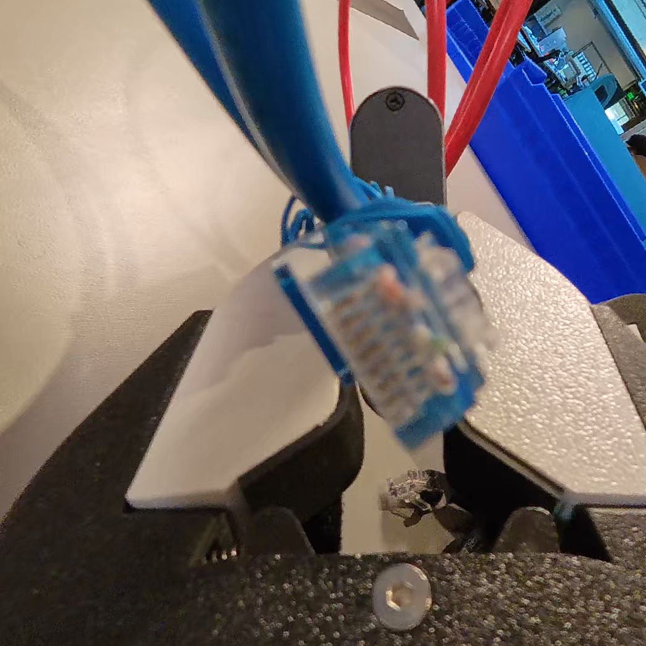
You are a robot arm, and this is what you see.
deeper of the point at (141, 417) and the point at (148, 60): The point at (148, 60)
the point at (103, 637) camera range: 5.5 cm
greater camera distance (the point at (76, 352), the point at (432, 527)): The point at (432, 527)
the point at (519, 538) depth (from camera): 5.8 cm
line length the point at (148, 60) to the point at (563, 638): 22.9 cm
